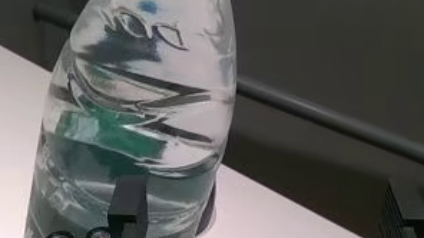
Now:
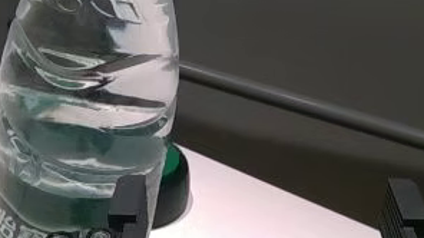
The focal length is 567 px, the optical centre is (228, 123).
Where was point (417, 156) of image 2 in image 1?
out of view
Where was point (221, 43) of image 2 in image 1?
[243, 48]
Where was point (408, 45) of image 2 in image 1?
out of view
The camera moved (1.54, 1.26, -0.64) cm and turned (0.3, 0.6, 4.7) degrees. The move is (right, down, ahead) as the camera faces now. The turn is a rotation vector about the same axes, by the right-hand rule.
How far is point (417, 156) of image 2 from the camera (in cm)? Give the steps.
In image 1: out of view, so can't triangulate
Estimated depth ≈ 89.3 cm
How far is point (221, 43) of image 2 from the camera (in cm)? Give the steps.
In image 1: (243, 48)
Lens distortion: small
Without the rotation = (243, 48) rotated by (-0.3, -0.6, -4.7) degrees = (231, 50)
Shift in x = 231 − 221 = 10 px
Pixels from centre = 231 − 228 = 3 px
Depth = (focal length × move right − pixels from centre × move ahead) ÷ shift = (567 × 1.54 − 3 × (-0.64)) ÷ 10 = (873.18 − (-1.92)) ÷ 10 = 875.1 ÷ 10 = 87.5 cm
